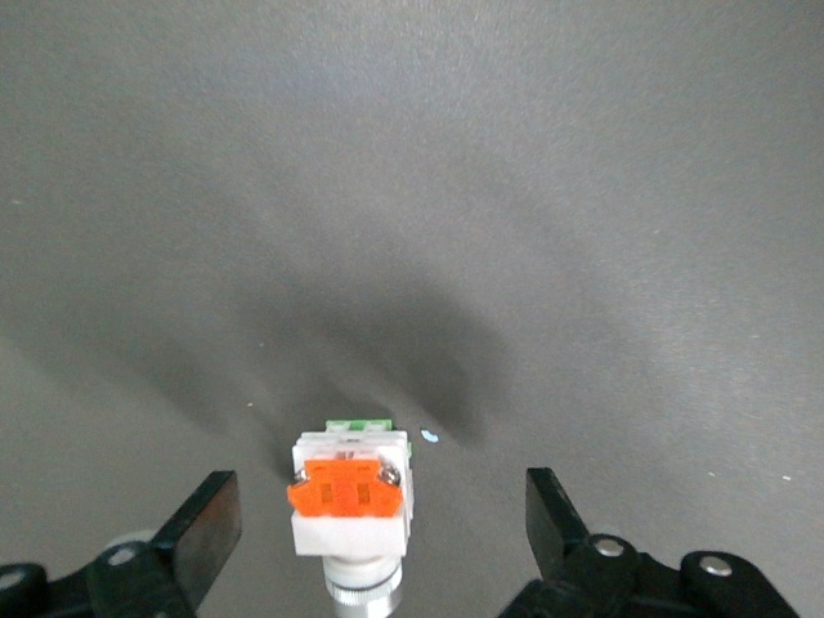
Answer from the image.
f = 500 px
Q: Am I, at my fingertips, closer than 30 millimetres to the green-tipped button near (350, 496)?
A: Yes.
